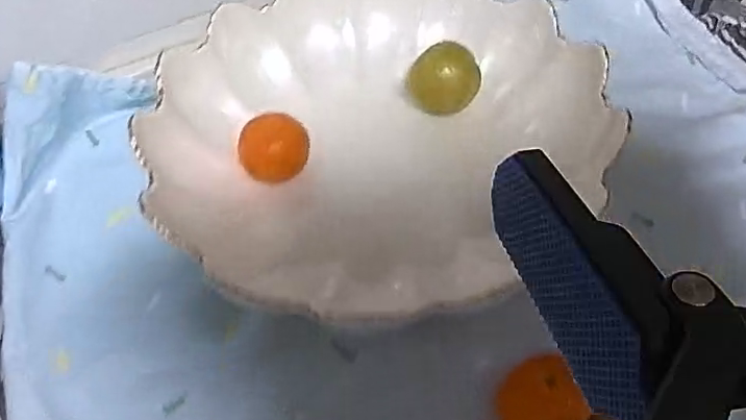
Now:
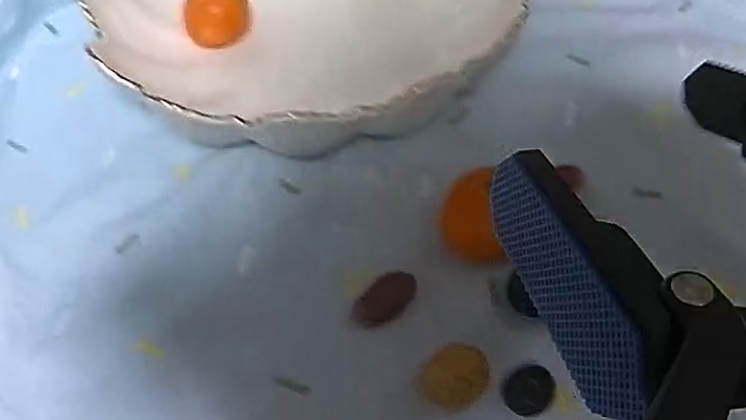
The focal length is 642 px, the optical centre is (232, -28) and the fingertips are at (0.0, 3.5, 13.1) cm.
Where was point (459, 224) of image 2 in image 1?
[514, 406]
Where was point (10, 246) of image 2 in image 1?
[49, 390]
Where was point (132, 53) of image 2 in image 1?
[184, 194]
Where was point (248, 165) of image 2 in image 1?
[301, 325]
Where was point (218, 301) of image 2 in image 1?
out of view
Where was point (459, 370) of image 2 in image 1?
out of view
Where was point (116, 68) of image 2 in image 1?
[167, 219]
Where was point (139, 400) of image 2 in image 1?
out of view
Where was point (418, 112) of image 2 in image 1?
[480, 277]
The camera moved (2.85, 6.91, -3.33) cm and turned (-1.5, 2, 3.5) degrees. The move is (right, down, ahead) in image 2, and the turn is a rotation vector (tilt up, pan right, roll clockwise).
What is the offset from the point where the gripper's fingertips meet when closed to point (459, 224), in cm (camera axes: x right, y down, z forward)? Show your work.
Same point in image 1: (514, 406)
Lens distortion: too large to triangulate
Depth by eye ≈ 25.4 cm
Right of the camera ≈ 10.0 cm
Down from the camera ≈ 11.1 cm
From the fingertips = (right, down, depth) - fingertips = (10.0, 11.1, 25.4) - (0.0, 3.5, 13.1) = (10.0, 7.6, 12.3) cm
Would the fingertips close on that exact spot? no
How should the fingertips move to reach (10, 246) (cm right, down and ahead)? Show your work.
Same point in image 1: (49, 390)
Lens distortion: too large to triangulate
Depth by eye ≈ 30.9 cm
Right of the camera ≈ -11.9 cm
Down from the camera ≈ 14.8 cm
From the fingertips = (right, down, depth) - fingertips = (-11.9, 14.8, 30.9) - (0.0, 3.5, 13.1) = (-11.9, 11.3, 17.8) cm
Would the fingertips close on that exact spot? no
